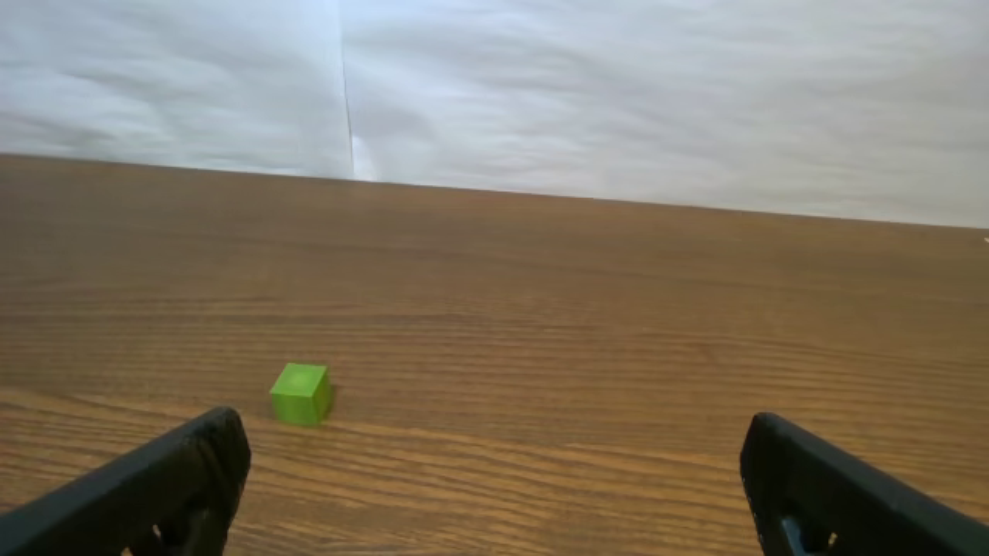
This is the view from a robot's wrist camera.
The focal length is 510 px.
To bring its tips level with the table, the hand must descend 172 mm.
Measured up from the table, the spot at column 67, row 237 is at 0 mm.
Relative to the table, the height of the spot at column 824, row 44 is 190 mm.
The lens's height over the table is 252 mm.
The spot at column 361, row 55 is 150 mm above the table.
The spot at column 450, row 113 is 92 mm above the table.
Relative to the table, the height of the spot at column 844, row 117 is 119 mm.
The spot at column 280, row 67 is 133 mm above the table.
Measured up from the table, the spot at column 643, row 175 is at 35 mm.
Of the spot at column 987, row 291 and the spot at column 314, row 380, the spot at column 987, row 291 is lower.
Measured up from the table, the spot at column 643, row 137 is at 81 mm.
